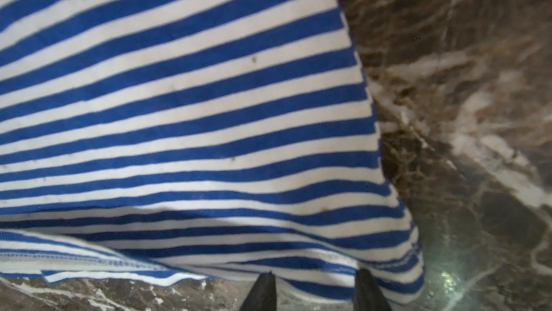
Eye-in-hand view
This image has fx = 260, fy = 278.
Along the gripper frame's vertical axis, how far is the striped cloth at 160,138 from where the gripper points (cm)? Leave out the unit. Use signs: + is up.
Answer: 4.5
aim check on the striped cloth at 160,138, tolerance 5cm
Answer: No
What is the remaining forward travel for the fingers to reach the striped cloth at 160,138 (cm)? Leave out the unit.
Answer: 2.2
